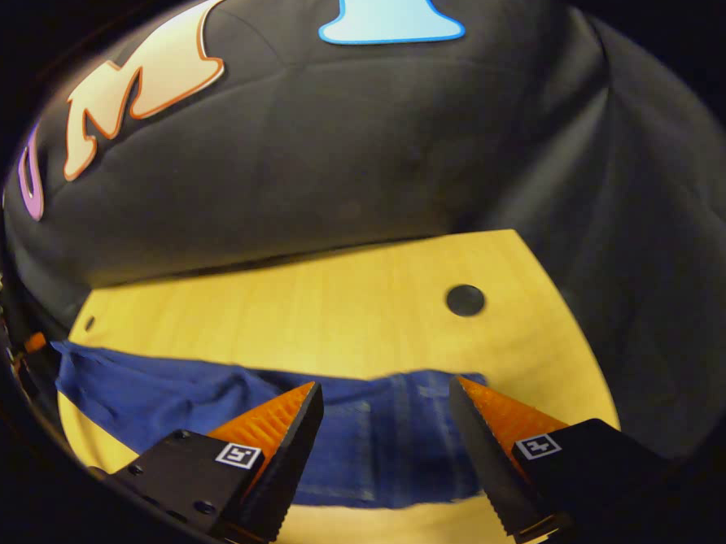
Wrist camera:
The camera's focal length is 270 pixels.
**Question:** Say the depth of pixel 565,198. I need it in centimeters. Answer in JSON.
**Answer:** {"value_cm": 26.6}

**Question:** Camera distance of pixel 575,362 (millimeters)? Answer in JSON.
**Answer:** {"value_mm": 186}

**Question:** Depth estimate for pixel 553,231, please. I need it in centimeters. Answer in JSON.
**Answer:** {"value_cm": 30.2}

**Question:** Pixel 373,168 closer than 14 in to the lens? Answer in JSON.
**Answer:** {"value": true}

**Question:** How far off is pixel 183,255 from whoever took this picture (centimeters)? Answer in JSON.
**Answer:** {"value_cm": 30.4}

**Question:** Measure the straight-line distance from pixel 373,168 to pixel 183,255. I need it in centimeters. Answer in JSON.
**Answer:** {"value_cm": 28.5}

